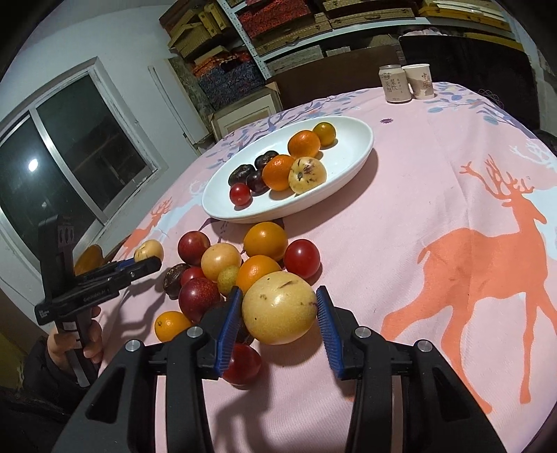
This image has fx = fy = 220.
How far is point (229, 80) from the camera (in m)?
1.32
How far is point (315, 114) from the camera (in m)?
0.48
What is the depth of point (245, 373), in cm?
11.2
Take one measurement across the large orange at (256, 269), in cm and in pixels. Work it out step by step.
True size ≈ 3.4 cm
Edge pixels: (236, 284), (271, 259)
Apparent size = √((271 - 236)² + (284 - 259)²) = 43 px
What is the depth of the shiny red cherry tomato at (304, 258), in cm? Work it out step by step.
True size ≈ 2.8 cm
Edge pixels: (285, 250), (319, 265)
Apparent size = √((319 - 285)² + (265 - 250)²) = 37 px
Depth = focal length × true size / apparent size = 220 × 2.8 / 37 = 16.6 cm
